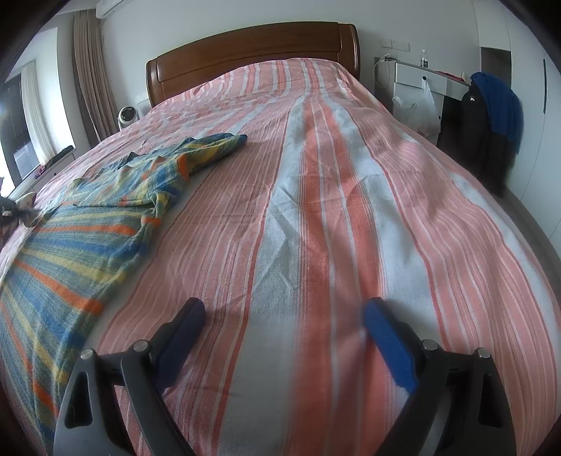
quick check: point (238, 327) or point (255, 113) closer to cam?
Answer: point (238, 327)
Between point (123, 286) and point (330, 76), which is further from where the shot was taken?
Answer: point (330, 76)
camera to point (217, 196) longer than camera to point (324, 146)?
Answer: no
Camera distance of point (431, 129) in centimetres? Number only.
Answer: 110.0
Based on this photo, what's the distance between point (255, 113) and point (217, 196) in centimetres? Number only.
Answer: 39.0
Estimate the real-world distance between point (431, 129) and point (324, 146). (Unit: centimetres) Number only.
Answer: 144.4
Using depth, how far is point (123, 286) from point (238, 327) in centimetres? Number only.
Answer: 9.3
